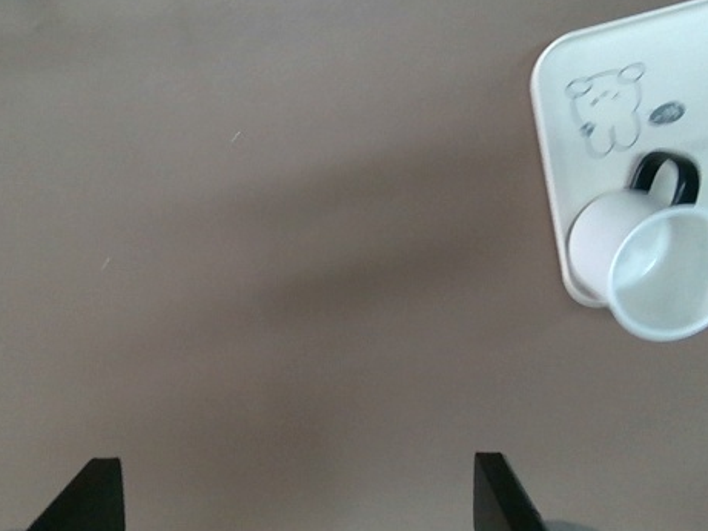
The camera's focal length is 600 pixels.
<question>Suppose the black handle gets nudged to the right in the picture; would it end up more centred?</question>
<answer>no</answer>
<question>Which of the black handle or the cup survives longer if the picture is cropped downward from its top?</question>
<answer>the cup</answer>
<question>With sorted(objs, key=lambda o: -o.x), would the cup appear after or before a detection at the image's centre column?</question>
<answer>before</answer>
